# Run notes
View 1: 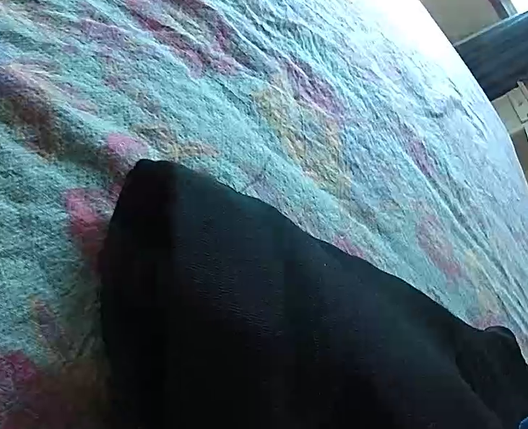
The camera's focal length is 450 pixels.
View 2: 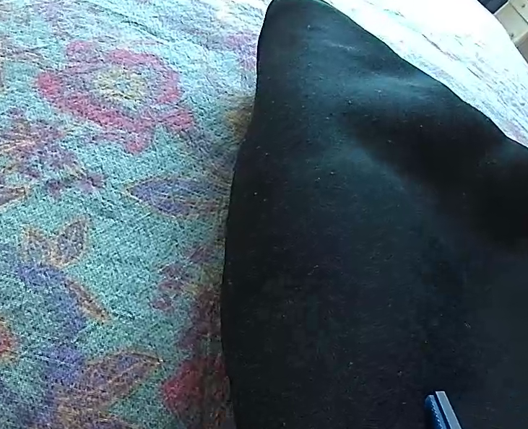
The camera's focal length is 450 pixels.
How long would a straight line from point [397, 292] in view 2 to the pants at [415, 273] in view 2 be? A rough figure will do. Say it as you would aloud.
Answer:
one centimetre
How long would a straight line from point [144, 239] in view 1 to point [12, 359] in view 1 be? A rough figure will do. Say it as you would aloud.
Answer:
five centimetres
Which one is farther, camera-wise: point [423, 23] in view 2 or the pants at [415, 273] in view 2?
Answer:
point [423, 23] in view 2
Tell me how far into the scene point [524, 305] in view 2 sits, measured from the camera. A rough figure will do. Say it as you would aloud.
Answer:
seventeen centimetres
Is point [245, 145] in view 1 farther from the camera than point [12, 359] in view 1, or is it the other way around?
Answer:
point [245, 145] in view 1
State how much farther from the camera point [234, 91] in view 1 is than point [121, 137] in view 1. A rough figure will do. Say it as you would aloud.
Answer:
six centimetres
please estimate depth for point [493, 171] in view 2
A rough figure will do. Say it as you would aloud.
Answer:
eighteen centimetres
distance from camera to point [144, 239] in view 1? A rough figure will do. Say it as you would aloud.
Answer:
twelve centimetres
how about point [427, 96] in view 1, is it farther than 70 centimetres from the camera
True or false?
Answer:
false
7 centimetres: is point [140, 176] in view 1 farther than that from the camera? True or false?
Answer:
true
